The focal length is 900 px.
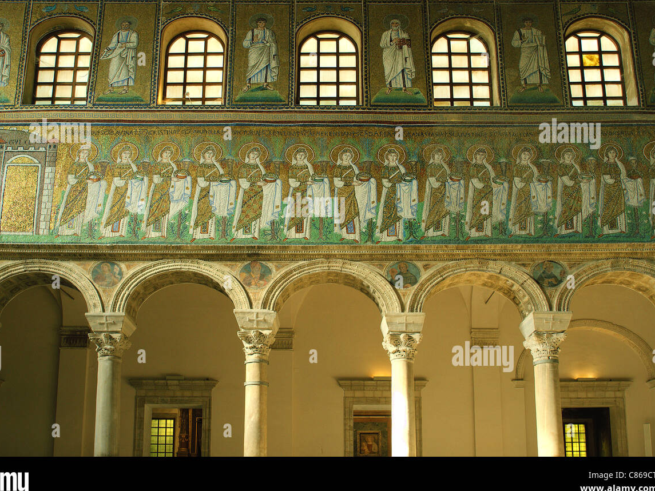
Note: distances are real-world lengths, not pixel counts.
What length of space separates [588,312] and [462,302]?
2.36 metres

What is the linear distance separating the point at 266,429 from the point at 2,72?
726 cm

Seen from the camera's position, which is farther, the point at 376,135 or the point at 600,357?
the point at 600,357

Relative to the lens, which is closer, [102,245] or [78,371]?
[102,245]

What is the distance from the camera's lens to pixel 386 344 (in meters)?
13.6

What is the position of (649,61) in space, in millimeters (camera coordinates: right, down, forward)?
(5304, -3034, 14813)

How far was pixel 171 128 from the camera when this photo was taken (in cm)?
1432

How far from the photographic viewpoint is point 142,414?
645 inches

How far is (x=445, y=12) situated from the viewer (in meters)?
15.2

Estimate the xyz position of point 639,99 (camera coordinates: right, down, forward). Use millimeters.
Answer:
(5049, -2359, 14543)

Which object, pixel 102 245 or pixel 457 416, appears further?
pixel 457 416

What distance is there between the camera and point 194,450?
1637cm

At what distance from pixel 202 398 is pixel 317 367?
7.23ft

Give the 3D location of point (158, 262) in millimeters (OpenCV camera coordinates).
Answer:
(-2597, 255, 13716)

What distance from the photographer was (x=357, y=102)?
586 inches

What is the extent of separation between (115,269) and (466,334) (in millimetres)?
6900

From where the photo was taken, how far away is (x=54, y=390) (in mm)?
16193

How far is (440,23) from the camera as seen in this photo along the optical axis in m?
15.2

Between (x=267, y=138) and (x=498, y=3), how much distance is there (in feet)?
15.2

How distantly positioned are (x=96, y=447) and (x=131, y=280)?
8.24ft

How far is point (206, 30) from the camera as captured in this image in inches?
607
